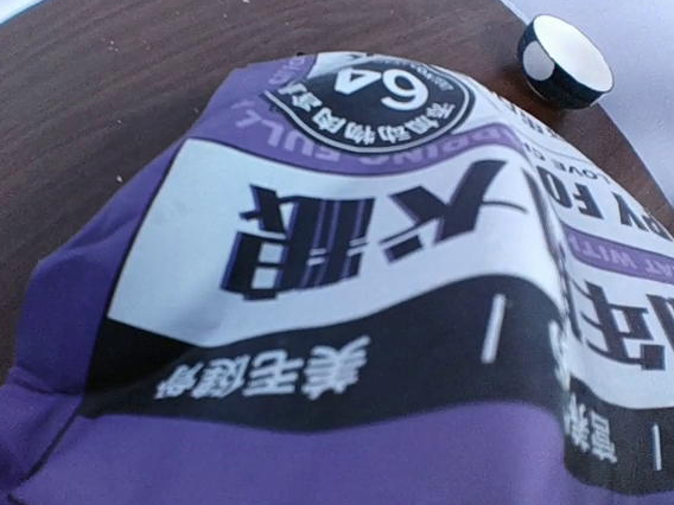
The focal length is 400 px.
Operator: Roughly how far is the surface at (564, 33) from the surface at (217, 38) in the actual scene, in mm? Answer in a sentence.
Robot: The distance separating the surface at (564, 33) and the surface at (217, 38) is roughly 367 millimetres.
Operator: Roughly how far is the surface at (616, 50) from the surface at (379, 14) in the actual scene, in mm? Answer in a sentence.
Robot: The distance separating the surface at (616, 50) and the surface at (379, 14) is roughly 331 millimetres.
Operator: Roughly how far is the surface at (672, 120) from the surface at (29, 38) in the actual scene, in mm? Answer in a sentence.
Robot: The distance separating the surface at (672, 120) and the surface at (29, 38) is roughly 762 millimetres.
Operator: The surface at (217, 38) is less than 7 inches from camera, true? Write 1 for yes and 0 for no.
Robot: 0
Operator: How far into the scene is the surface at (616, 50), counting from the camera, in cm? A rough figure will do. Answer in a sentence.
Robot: The surface at (616, 50) sits 40 centimetres from the camera.
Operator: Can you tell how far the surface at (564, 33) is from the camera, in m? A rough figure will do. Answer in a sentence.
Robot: In camera coordinates, the surface at (564, 33) has a depth of 0.36 metres.
